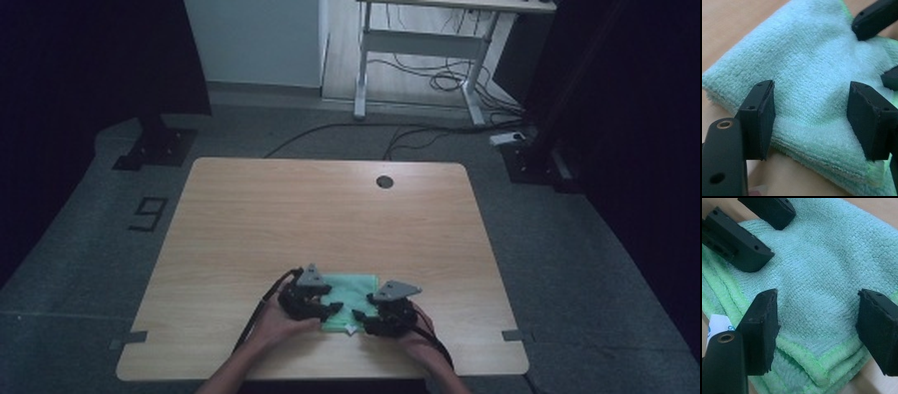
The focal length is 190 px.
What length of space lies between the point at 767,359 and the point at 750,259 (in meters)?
0.06

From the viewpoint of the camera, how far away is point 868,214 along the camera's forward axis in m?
0.12

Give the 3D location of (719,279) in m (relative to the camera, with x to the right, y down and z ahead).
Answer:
(-0.053, -0.011, 0.126)

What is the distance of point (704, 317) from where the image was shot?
12.3 centimetres

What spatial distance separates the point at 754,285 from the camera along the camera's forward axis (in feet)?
0.37

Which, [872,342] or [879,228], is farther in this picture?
[879,228]

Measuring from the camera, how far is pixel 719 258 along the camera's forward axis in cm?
13.1

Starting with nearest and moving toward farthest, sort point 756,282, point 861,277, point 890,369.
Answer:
point 890,369
point 861,277
point 756,282

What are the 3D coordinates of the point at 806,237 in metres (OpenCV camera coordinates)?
(0.005, -0.040, 0.131)

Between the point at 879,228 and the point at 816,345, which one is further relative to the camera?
the point at 879,228

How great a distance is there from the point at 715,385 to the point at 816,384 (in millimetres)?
44

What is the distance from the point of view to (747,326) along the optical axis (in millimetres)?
66

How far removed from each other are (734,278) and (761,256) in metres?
0.03

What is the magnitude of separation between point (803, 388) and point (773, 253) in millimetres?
75

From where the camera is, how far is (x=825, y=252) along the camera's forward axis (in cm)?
12.0

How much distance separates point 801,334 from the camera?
0.09 m

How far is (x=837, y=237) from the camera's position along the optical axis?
119mm

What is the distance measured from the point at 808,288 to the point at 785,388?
2.12 inches

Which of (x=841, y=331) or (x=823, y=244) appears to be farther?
(x=823, y=244)

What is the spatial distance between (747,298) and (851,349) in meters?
0.06

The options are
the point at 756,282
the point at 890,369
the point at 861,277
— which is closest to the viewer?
the point at 890,369

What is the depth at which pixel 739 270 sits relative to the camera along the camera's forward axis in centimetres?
12.5

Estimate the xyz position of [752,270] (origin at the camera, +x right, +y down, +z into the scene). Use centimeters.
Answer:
(-2.9, -1.6, 11.7)
